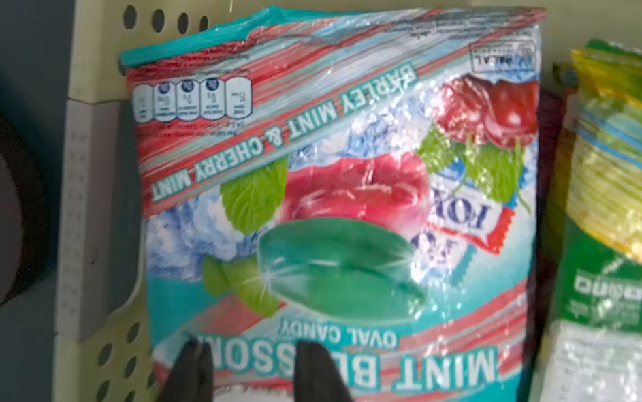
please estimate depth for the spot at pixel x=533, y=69 The camera is 14.0 cm from the spot at pixel x=533, y=69.
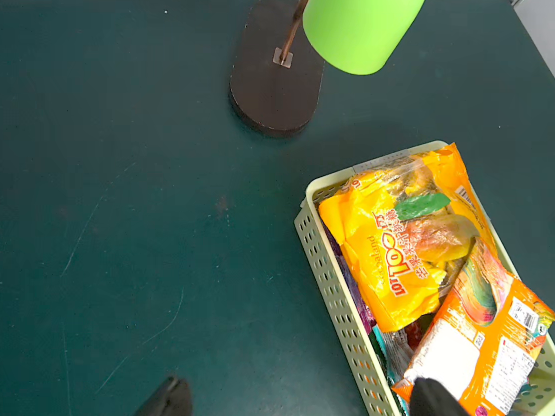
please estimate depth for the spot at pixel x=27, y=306 The camera is 32.4 cm from the spot at pixel x=27, y=306.
